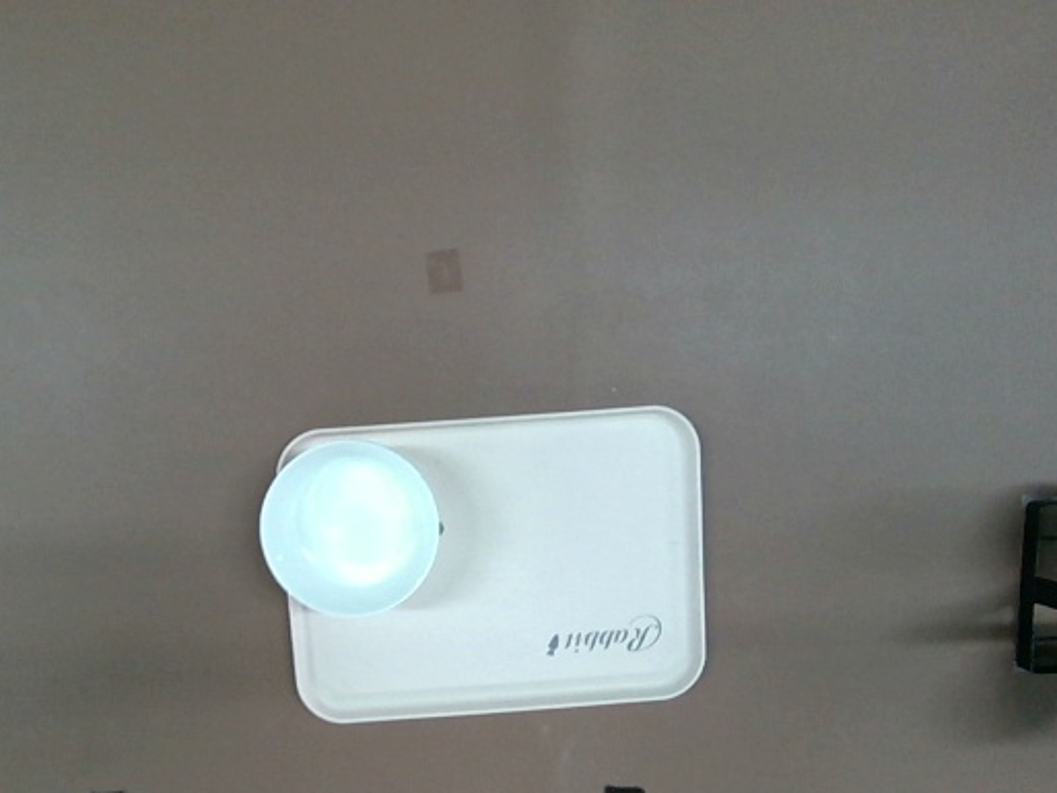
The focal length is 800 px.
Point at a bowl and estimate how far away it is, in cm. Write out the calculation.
Location: (347, 524)
Endpoints: (260, 528), (439, 528)
Size in the image = 439 - 260 = 179 px
True size ≈ 11.9 cm
Distance = focal length * true size / size in the image = 800 * 11.9 / 179 = 53.2 cm
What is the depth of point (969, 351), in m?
0.57
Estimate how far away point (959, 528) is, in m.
0.59
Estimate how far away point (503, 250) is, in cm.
56.4
